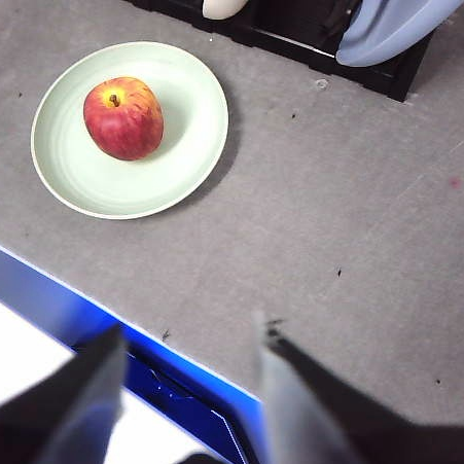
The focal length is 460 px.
Query: Real-world size check: the green plate at [101, 185] or the apple, which is smaller?
Result: The apple.
Query: The green plate at [101, 185] doesn't move. Which direction in the frame, up or down, does the apple have to travel to reach it?
Result: Down.
Query: Horizontally speaking, does the apple need to move left or right to be in the middle of the image?
Result: Right.
Query: Say right or left: which way should the green plate at [101, 185] move to be centred horizontally in this photo?
Result: Right.
